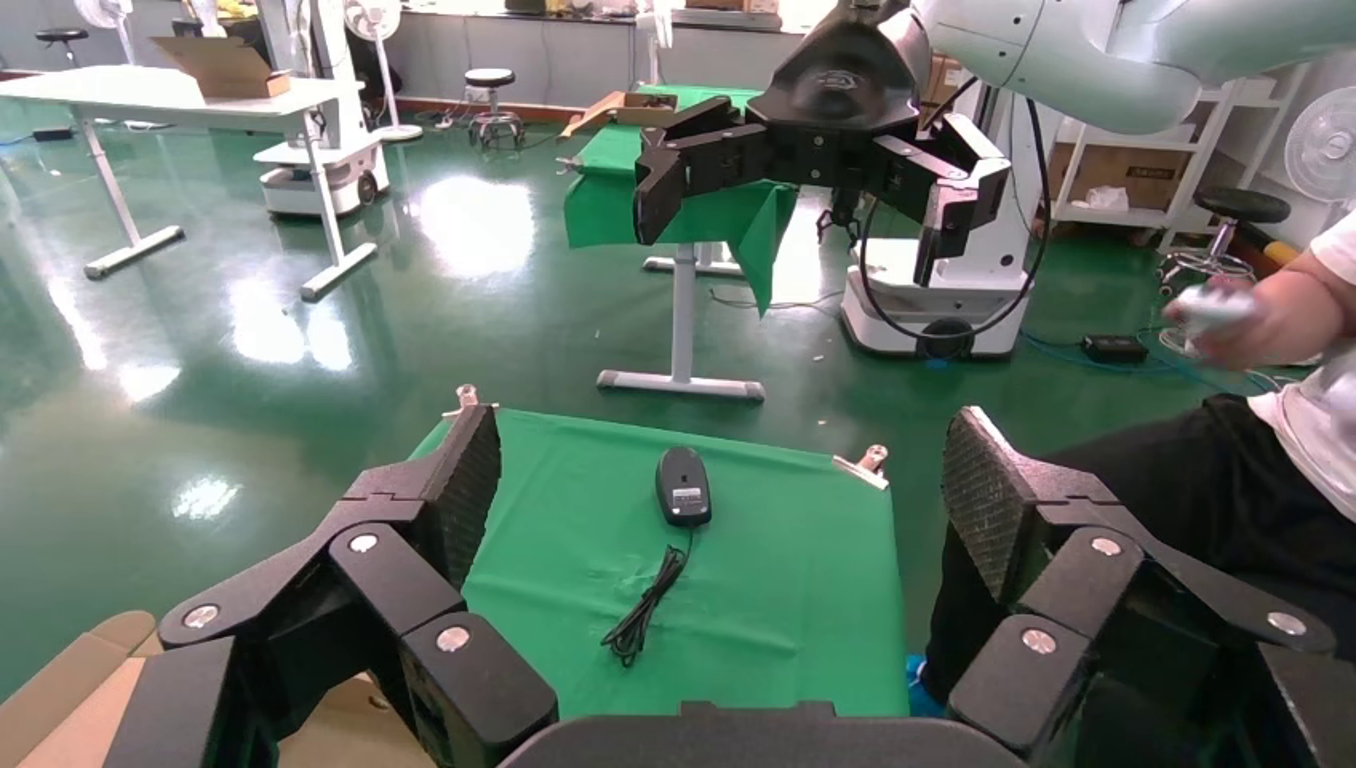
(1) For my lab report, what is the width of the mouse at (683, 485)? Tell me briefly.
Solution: Best guess: 2.8 inches.
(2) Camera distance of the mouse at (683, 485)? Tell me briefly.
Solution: Depth: 37.2 inches.
